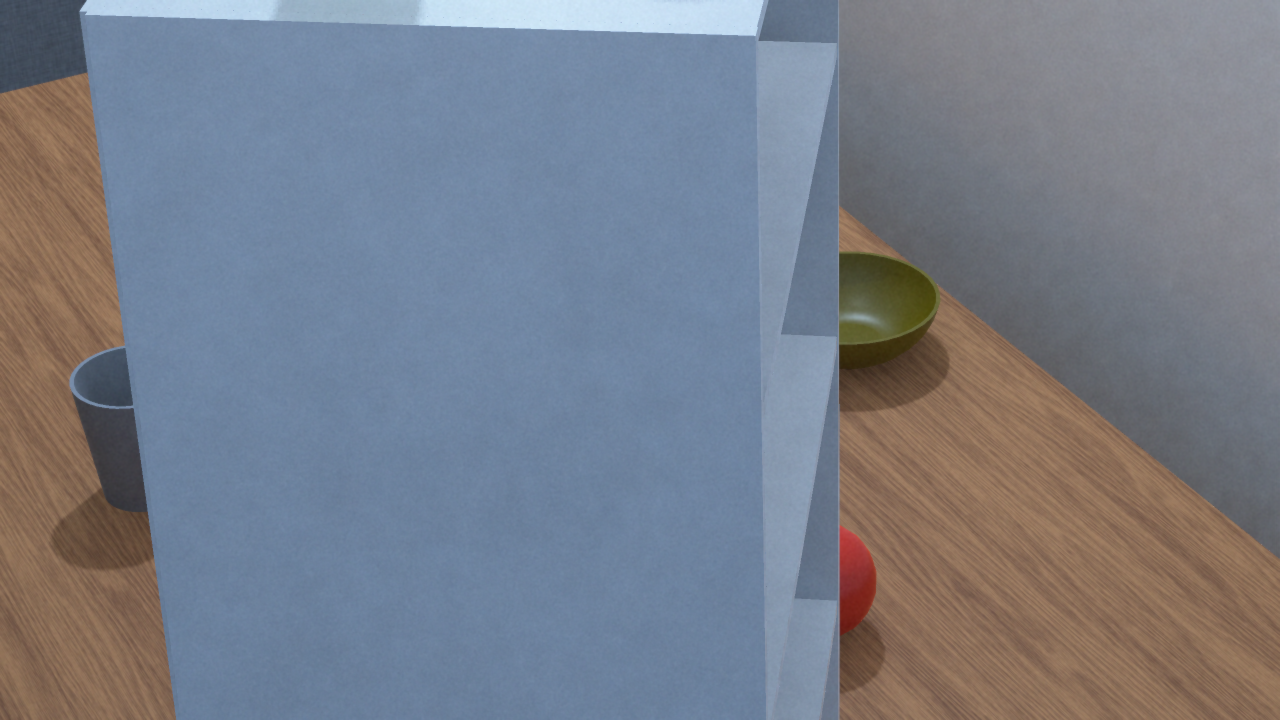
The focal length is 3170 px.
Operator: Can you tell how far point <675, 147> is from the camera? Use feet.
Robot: 4.0 feet.
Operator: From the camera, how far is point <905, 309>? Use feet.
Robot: 7.6 feet.
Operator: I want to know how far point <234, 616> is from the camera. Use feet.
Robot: 4.4 feet.
